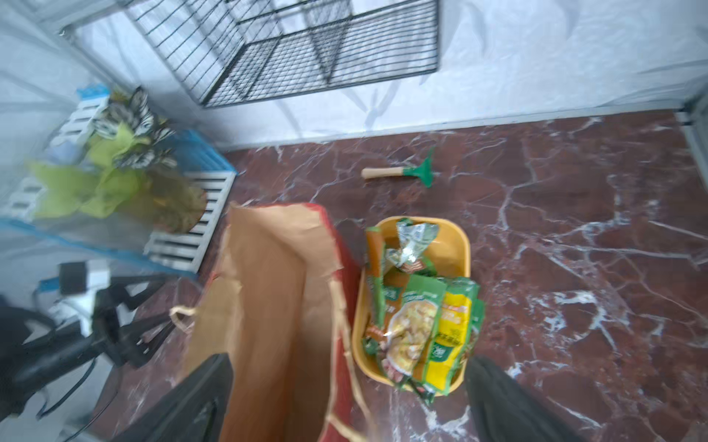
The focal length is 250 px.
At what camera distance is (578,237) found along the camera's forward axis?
0.407 meters

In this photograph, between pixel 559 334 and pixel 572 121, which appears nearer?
pixel 559 334

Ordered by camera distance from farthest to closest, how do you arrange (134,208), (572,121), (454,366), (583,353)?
(134,208) > (572,121) > (583,353) > (454,366)

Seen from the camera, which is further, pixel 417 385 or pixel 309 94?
pixel 309 94

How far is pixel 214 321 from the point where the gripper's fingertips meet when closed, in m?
0.256

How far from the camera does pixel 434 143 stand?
1.835ft

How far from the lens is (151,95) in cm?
66.9

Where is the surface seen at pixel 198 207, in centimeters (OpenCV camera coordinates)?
(-39.8, -3.9, 67.2)

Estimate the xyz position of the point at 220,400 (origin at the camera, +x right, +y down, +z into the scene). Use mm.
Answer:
(-44, 59, 88)

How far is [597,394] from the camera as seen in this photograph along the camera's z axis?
0.331 metres

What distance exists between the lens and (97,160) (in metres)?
0.451

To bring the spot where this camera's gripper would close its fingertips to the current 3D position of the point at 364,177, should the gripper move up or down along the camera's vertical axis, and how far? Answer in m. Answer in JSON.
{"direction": "up", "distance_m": 0.146}

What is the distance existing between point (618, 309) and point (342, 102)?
605 mm

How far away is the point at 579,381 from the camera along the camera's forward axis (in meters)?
0.341

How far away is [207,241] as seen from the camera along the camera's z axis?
63.4 cm

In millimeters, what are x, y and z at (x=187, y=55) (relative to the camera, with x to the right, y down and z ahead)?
(-351, -346, 550)

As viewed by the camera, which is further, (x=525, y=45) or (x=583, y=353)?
(x=525, y=45)

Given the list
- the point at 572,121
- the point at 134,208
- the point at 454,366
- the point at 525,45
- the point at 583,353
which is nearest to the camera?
the point at 454,366

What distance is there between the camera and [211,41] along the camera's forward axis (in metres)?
0.514

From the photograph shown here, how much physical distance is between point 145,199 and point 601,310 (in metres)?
0.881

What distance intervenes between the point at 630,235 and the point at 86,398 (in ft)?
3.654

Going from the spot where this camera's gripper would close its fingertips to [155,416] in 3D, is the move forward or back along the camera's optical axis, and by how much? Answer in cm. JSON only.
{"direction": "back", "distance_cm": 3.1}

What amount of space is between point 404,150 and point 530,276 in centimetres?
33.7

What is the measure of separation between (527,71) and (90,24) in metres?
0.887

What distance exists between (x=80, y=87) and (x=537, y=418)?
90.2 centimetres

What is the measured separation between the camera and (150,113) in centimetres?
46.7

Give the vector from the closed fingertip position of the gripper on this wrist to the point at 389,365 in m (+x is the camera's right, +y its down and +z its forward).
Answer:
(0.060, 0.136, 0.254)
